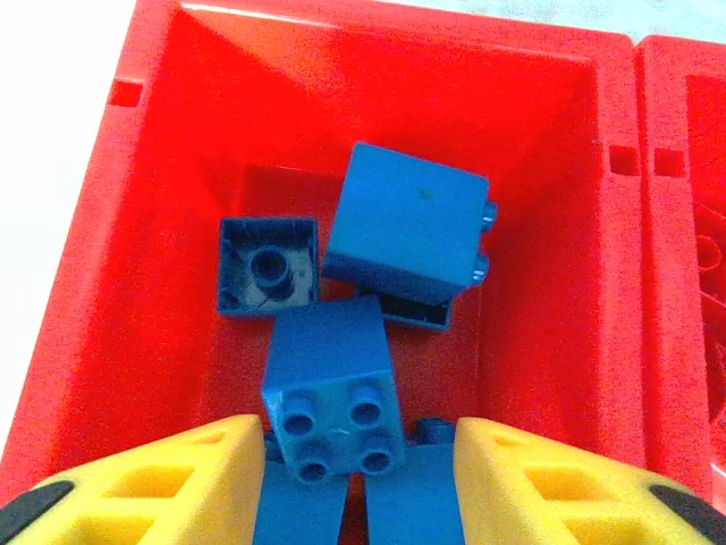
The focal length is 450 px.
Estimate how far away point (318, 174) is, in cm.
17.2
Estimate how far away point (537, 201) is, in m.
0.130
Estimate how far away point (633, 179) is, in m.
0.098
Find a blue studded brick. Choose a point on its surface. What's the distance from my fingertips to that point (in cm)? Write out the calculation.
Where the fingertips would meet: at (359, 439), depth ≈ 9.4 cm
Blue studded brick: at (332, 386), depth ≈ 10.5 cm
Forward = object depth - fingertip depth = 10.5 - 9.4 = 1.1 cm
Right of the fingertips ≈ -0.6 cm
Down from the fingertips ≈ -0.8 cm
Distance = √(forward² + right² + down²) = √(1.1² + (-0.6)² + (-0.8)²) = 1.5 cm
